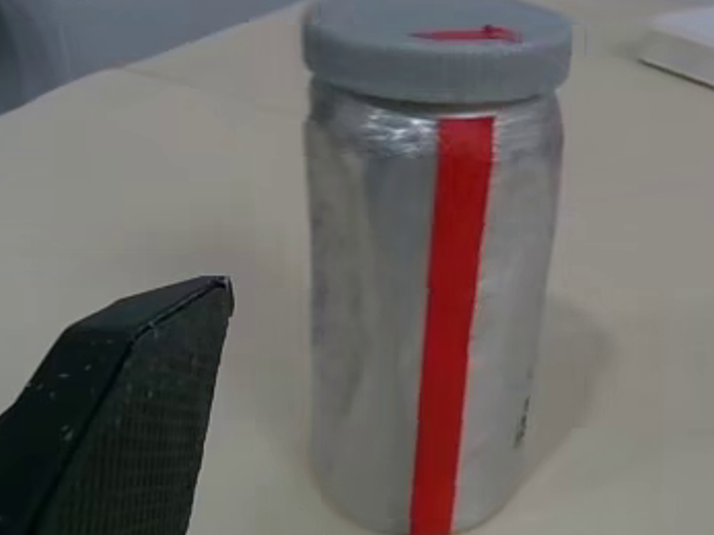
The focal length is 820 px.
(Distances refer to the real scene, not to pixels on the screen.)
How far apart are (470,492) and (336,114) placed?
0.077m

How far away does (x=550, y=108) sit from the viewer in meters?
0.133

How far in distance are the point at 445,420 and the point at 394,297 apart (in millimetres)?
27

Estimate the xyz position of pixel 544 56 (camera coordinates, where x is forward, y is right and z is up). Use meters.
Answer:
(0.126, 0.030, 0.034)

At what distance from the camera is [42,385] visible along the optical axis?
0.239ft

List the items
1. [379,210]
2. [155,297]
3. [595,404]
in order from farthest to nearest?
[595,404] > [379,210] > [155,297]

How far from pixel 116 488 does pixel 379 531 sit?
10.1 cm

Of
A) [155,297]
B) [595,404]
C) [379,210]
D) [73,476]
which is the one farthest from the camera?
[595,404]

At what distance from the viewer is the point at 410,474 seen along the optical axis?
0.152m

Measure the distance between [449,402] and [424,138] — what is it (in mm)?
49

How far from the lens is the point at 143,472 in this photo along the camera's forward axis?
0.076 meters

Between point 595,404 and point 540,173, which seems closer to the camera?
point 540,173

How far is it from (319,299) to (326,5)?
5.2cm

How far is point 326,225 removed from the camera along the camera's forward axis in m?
0.140

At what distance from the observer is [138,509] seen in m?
0.076

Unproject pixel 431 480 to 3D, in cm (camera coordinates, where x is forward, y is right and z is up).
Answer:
(15.3, 1.4, -4.0)

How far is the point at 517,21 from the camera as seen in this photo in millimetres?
134

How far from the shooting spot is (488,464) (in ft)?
0.509

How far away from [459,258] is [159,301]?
57 millimetres

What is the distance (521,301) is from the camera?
142 mm

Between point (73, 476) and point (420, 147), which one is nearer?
point (73, 476)

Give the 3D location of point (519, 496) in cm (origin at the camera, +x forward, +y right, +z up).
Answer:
(16.9, 3.4, -4.8)

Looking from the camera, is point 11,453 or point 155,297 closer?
point 11,453
